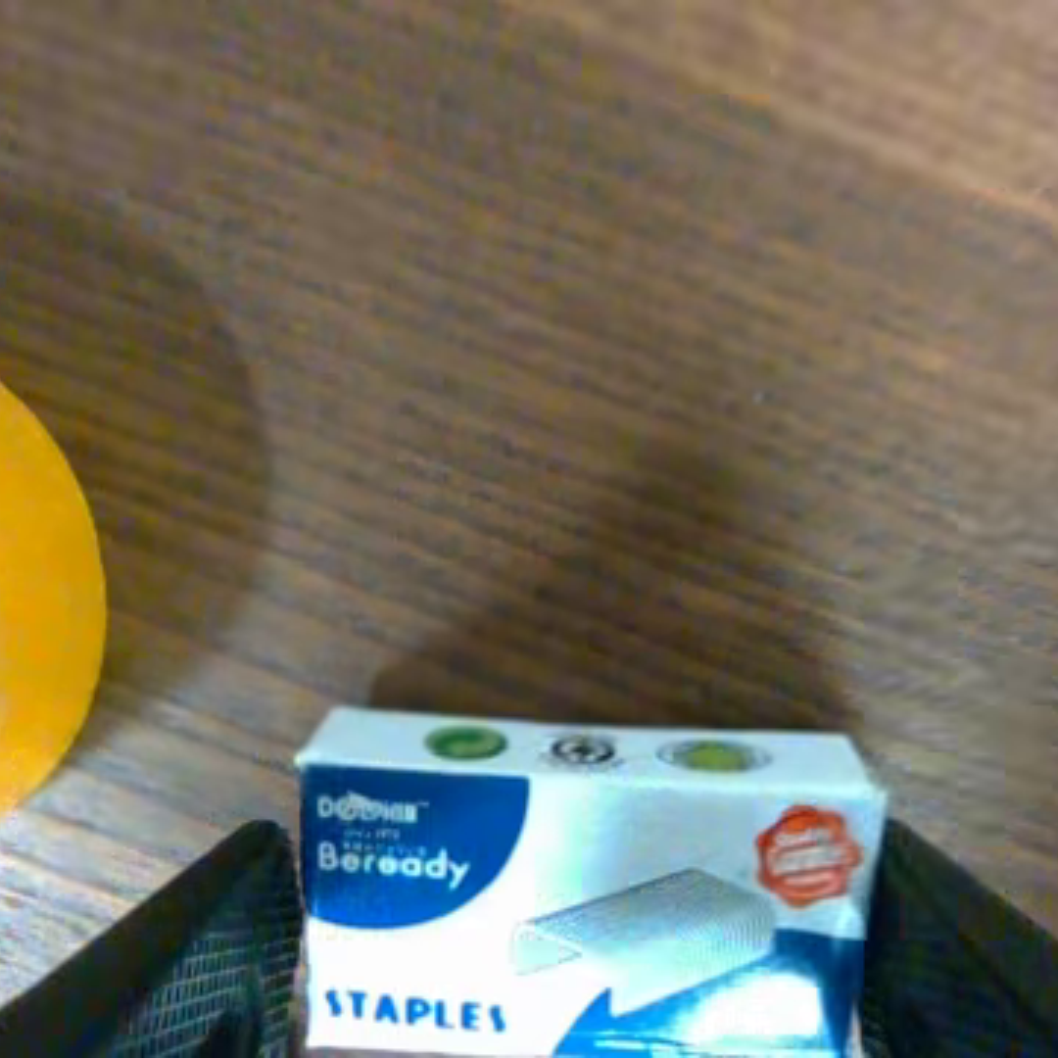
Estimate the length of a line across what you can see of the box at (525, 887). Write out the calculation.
Real size: about 5.0 cm
Edges: (303, 876), (867, 905)
Apparent size = sqrt((867 - 303)^2 + (905 - 876)^2) = 565 px
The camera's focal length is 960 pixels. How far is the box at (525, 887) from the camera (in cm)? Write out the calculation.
Distance = focal length * real size / apparent size = 960 * 5.0 / 565 = 8.5 cm
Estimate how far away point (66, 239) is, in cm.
9.3
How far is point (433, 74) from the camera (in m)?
0.09
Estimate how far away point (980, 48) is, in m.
0.09
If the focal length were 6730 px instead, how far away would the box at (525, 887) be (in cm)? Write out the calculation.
Distance = focal length * real size / apparent size = 6730 * 5.0 / 565 = 59.6 cm
